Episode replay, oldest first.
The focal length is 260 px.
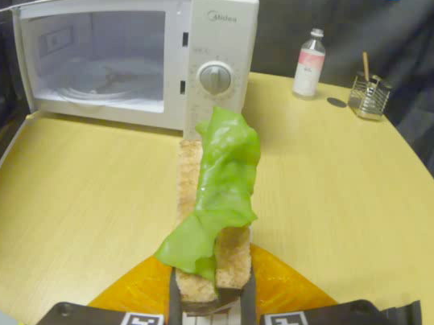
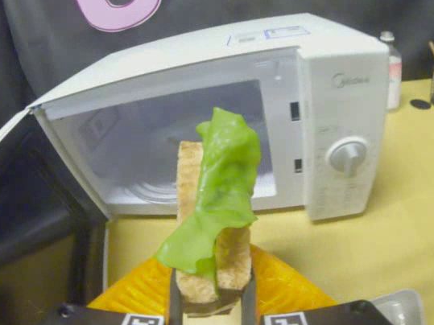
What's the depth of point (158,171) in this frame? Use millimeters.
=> 348 millimeters.
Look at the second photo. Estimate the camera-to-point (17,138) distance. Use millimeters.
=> 192 millimeters.
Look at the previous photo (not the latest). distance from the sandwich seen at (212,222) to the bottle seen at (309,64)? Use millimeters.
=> 514 millimeters.
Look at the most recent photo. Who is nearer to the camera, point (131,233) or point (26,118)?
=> Point (26,118).
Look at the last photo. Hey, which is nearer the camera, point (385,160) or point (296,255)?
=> Point (296,255).
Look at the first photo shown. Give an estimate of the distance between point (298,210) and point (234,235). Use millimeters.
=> 205 millimeters.
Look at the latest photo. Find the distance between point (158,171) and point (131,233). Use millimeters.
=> 109 millimeters.
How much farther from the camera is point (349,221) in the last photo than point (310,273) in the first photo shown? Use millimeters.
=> 58 millimeters.
